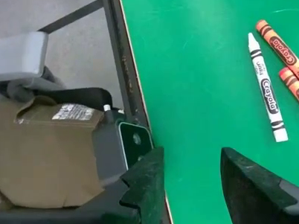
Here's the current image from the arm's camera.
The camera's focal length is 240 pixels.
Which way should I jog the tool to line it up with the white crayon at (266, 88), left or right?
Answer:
right
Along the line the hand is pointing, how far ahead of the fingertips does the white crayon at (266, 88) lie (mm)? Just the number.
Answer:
88
